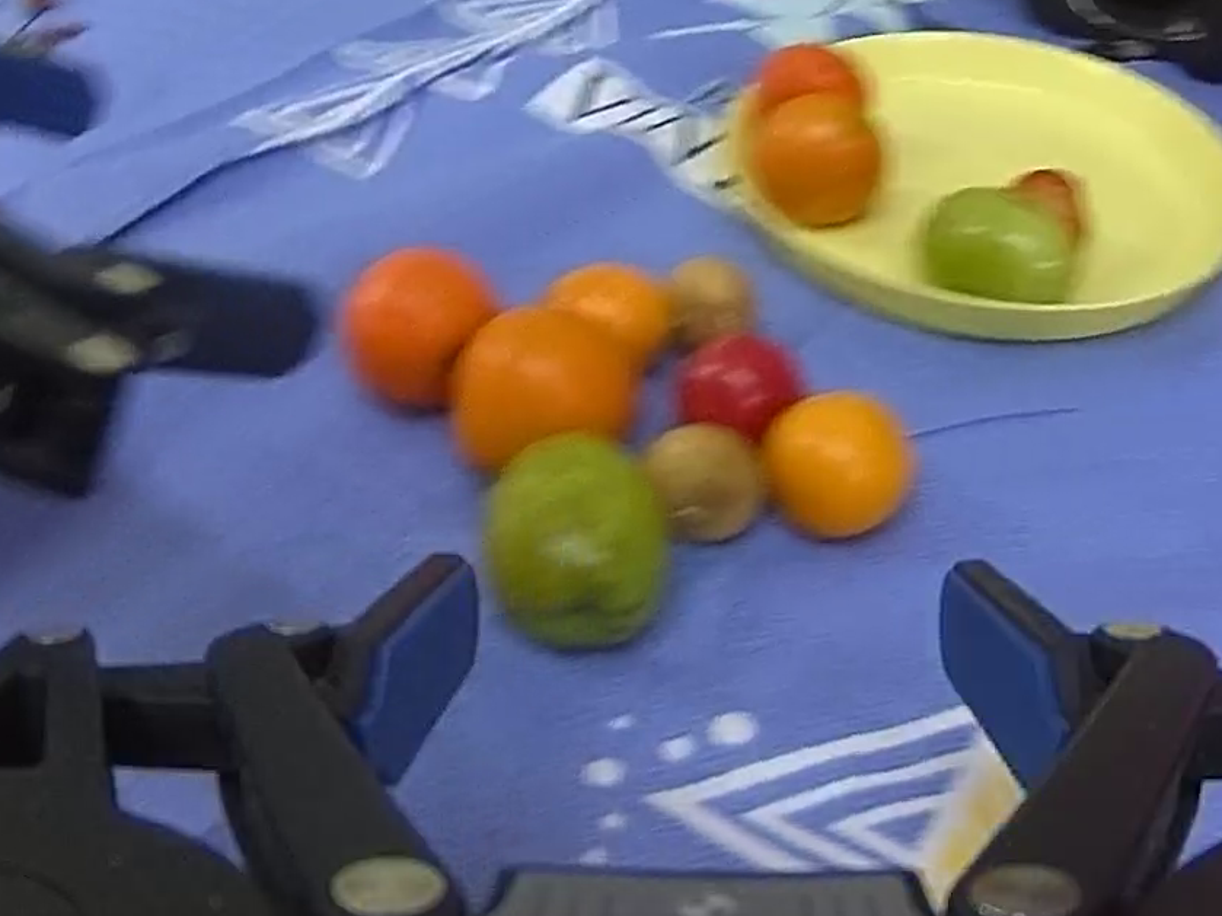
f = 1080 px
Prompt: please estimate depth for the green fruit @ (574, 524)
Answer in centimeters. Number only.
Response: 19.8

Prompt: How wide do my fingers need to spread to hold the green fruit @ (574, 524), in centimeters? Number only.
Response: 3.5

